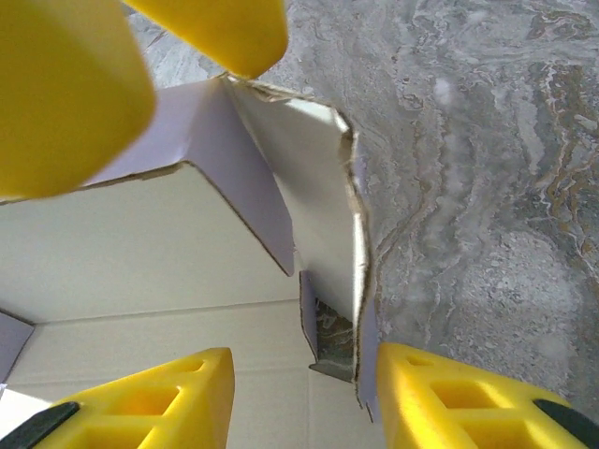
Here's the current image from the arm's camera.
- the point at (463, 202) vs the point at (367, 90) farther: the point at (367, 90)
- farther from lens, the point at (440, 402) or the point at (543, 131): the point at (543, 131)
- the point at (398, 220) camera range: 228 mm
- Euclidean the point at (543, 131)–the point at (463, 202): 81 mm
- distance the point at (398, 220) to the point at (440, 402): 172 mm
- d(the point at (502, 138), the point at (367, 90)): 116 mm
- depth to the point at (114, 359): 217 mm
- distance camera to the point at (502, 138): 246 mm
